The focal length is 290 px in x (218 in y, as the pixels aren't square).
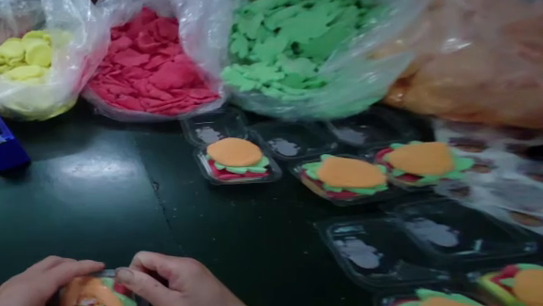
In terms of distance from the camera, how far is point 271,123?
0.542 meters

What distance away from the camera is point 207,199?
16.14 inches

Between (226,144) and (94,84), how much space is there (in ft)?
0.798

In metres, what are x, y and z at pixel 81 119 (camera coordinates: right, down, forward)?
(-0.272, -0.094, 0.482)

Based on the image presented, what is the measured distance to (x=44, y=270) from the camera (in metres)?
0.188

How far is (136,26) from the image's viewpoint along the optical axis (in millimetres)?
631

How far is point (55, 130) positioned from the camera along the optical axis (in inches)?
17.98

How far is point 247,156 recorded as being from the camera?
0.446 m

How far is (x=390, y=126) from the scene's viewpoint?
0.618 meters

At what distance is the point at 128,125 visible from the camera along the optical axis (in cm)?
48.7

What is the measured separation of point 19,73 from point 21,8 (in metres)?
0.194

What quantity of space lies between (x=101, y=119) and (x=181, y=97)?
0.444 feet

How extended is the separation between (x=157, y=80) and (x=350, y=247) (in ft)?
1.289

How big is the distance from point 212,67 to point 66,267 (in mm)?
471

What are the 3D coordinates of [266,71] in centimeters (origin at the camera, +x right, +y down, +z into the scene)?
(-0.4, -16.3, 57.6)

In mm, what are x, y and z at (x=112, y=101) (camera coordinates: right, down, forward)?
(-206, -123, 470)

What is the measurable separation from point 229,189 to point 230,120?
0.508ft

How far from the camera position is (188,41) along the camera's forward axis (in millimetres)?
541
